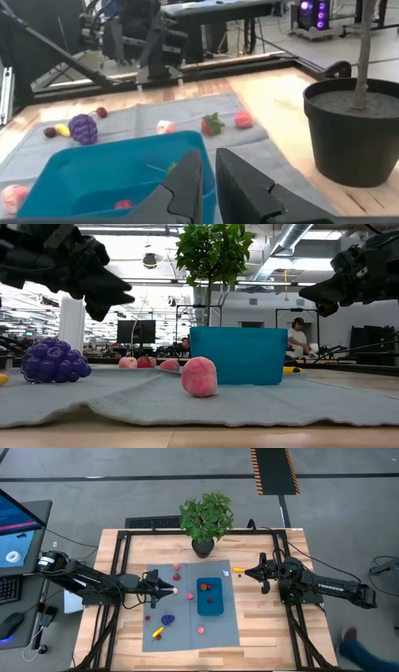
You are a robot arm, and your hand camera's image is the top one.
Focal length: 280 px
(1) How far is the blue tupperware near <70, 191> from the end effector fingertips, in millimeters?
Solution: 300 millimeters in a straight line.
